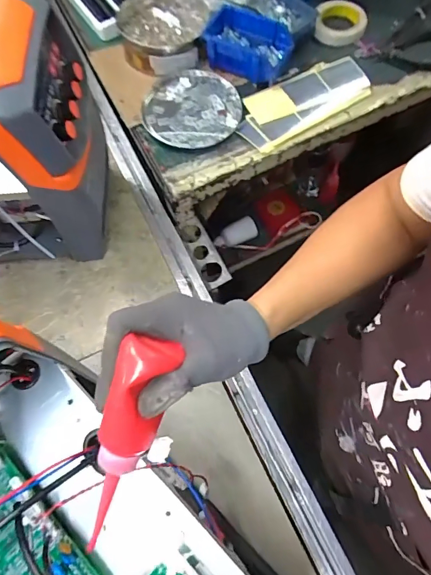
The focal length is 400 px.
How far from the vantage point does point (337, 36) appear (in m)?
0.845

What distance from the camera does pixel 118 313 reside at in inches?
11.33

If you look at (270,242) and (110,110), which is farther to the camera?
(270,242)

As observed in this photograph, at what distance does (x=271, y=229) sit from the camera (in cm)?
111.8

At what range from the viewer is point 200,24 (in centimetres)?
85.7

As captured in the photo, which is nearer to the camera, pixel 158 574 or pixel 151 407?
pixel 151 407

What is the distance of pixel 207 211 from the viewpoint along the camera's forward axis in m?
0.852

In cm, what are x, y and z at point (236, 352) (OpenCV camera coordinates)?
(1.5, 4.8, 29.8)

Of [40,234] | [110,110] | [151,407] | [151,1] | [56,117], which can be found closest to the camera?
[151,407]

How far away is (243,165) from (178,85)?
0.766 ft

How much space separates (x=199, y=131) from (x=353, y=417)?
588mm

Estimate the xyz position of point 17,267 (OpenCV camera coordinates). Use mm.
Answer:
(-343, -35, 684)

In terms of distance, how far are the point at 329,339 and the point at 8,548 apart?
1.373 ft

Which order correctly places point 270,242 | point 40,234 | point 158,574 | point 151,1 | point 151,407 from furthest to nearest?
point 270,242 > point 151,1 > point 40,234 > point 158,574 > point 151,407

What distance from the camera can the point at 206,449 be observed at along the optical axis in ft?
1.857

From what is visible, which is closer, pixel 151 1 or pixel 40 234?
pixel 40 234

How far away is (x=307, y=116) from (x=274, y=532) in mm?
722

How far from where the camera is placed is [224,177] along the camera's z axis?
73.0 cm

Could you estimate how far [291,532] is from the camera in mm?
535

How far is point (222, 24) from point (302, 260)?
0.704 meters

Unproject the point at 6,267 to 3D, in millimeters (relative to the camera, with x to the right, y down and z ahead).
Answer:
(-362, -35, 685)

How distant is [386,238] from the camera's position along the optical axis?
1.167 ft

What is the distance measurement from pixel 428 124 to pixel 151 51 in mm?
754
